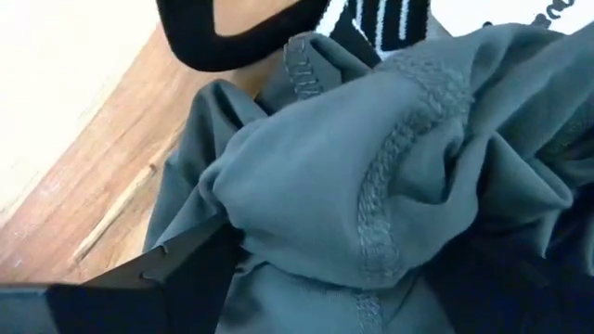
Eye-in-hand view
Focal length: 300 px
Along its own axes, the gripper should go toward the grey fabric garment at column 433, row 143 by 0.021 metres to the right and 0.038 metres up.
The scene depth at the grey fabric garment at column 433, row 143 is 0.068 metres.
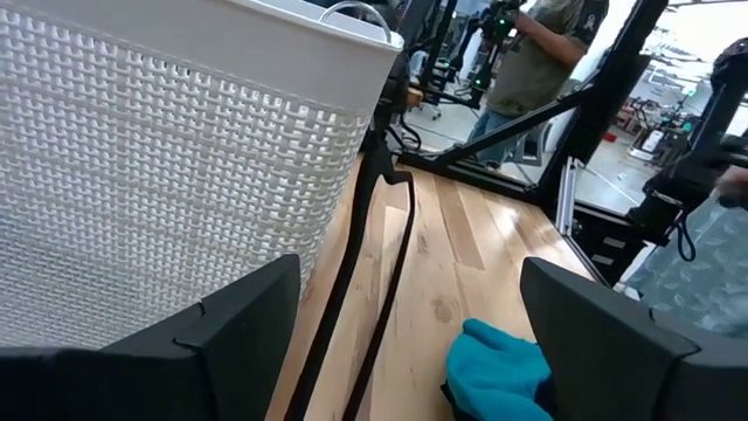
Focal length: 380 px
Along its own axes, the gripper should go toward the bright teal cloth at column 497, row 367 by 0.094 metres to the right and 0.182 metres down.
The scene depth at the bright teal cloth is 0.328 metres.
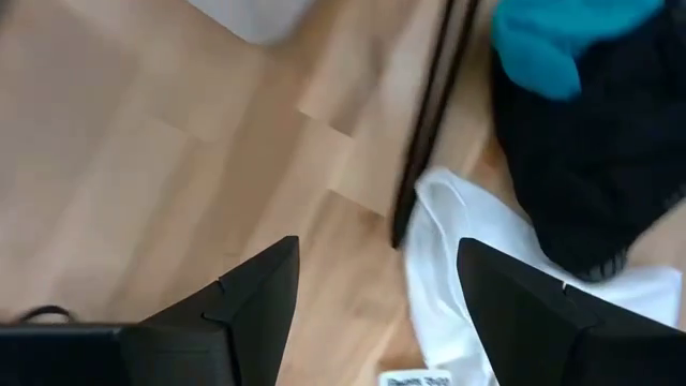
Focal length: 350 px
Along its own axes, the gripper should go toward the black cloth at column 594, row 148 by 0.143 metres to the right and 0.011 metres up.
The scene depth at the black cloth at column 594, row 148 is 0.212 metres.
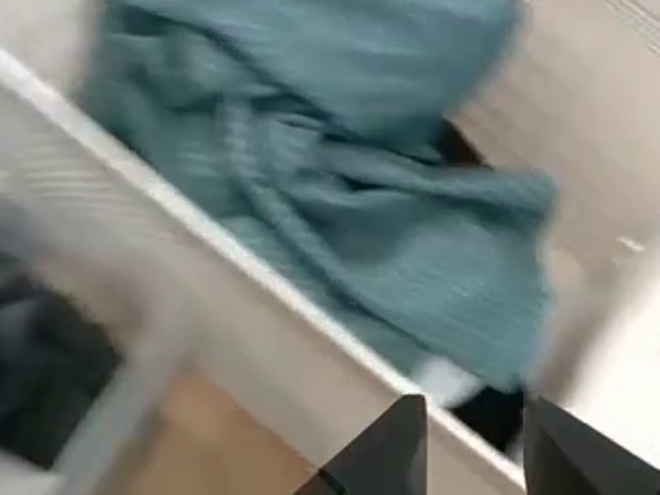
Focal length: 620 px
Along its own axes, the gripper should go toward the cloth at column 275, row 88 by 0.086 metres to the left and 0.065 metres up.
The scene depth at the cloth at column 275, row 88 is 0.313 metres.
